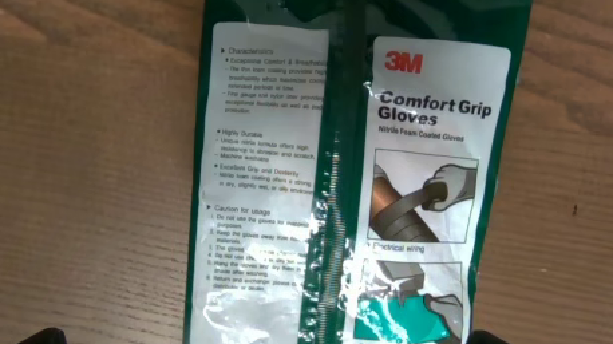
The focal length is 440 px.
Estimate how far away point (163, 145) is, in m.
0.201
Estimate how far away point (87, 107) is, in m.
0.199
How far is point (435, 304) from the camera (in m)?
0.193
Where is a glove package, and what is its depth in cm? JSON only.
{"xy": [362, 48], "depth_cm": 18.0}
